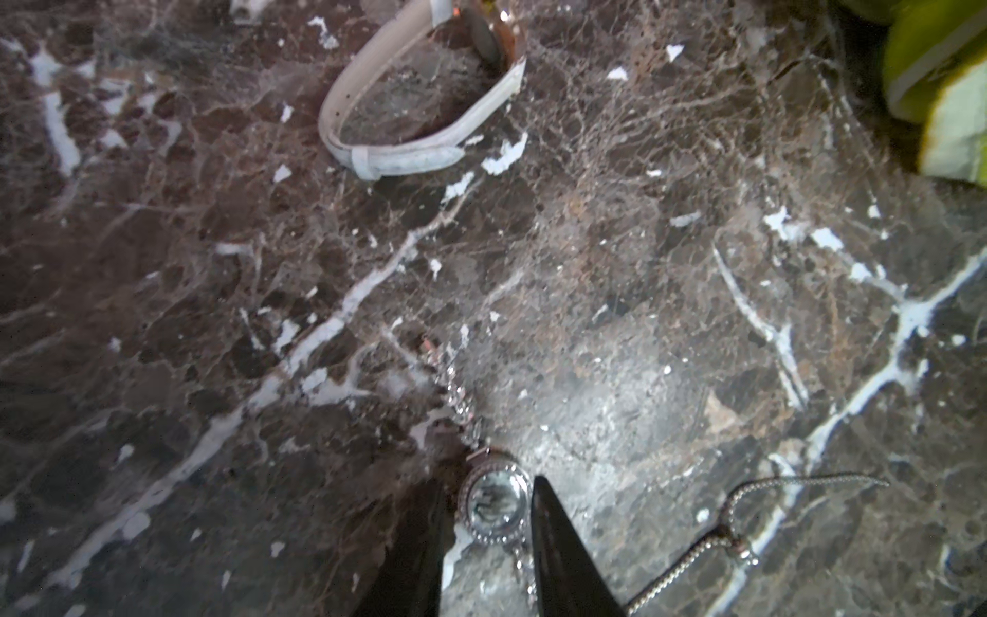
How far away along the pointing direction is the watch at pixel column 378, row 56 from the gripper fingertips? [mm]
75 millimetres
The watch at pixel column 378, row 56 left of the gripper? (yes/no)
yes
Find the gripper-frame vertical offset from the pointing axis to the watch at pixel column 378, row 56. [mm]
up 103 millimetres
